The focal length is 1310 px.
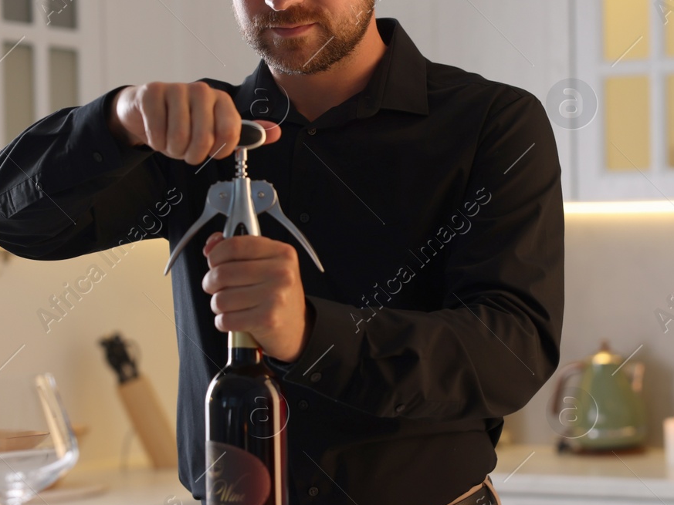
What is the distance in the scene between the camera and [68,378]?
133 inches

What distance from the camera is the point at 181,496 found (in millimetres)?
2891

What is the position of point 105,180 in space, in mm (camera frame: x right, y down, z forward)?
(-236, -74, 1352)

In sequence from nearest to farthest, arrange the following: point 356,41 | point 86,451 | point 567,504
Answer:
point 356,41
point 567,504
point 86,451

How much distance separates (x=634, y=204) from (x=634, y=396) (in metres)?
0.48

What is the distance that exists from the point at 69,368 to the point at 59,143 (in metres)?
2.11

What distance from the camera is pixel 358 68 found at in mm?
1621

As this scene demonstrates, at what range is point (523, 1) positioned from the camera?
10.4 ft

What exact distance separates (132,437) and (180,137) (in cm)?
248

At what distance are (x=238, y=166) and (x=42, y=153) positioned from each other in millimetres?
358

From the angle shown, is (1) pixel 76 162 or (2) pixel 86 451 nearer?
(1) pixel 76 162

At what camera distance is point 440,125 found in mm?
1566

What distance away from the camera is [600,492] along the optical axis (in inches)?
112

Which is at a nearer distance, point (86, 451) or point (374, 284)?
point (374, 284)

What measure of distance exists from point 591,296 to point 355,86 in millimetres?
1912

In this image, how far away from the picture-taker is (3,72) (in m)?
2.81

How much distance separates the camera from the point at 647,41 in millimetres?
3034

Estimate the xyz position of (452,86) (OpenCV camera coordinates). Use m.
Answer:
(0.14, -0.21, 1.62)

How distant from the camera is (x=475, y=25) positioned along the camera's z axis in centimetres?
322

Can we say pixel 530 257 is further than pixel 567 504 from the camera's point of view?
No

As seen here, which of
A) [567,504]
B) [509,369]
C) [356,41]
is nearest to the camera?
[509,369]

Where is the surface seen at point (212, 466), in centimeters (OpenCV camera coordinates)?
(-10, 17, 105)

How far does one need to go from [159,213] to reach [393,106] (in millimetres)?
316
